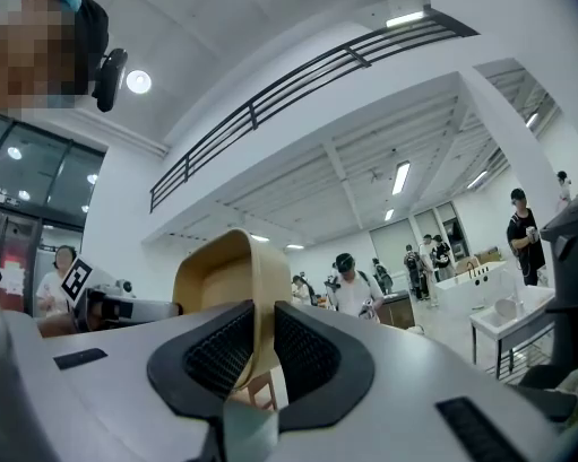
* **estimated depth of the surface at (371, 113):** 4.0 feet
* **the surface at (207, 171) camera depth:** 6.3 feet
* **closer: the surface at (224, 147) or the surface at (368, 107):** the surface at (368, 107)
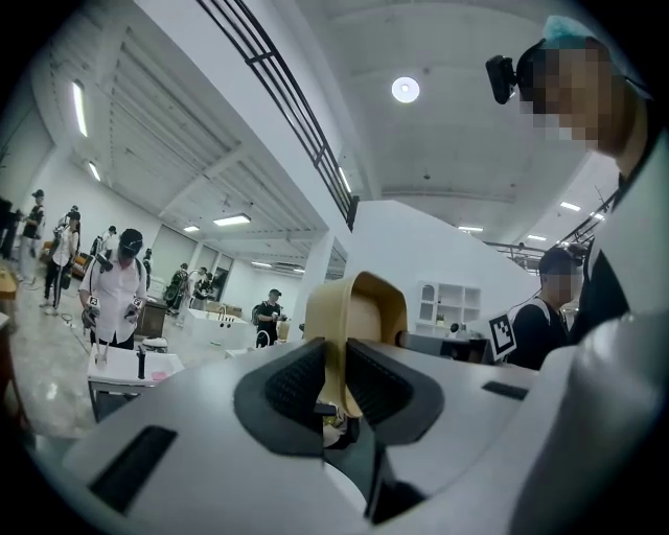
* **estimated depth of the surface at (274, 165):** 4.2 feet
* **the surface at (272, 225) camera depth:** 10.2 feet
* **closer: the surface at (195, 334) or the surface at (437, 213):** the surface at (195, 334)
